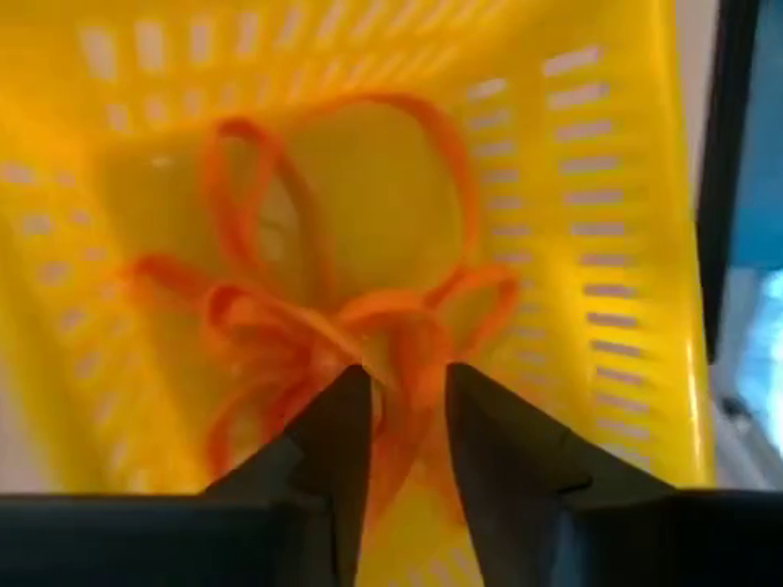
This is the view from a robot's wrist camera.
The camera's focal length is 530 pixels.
The end effector points straight at the yellow basket near (53, 245) after shifting 55 mm to the left and 36 mm up.
